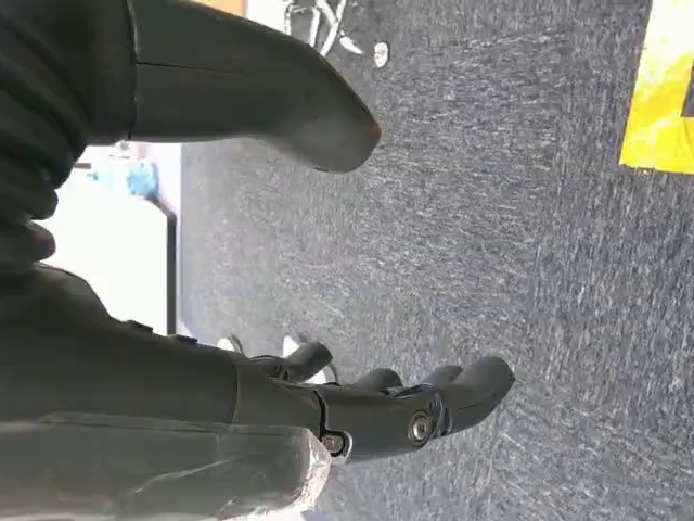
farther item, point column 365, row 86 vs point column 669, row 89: point column 365, row 86
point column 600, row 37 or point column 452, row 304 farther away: point column 452, row 304
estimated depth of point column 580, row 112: 55.7 centimetres
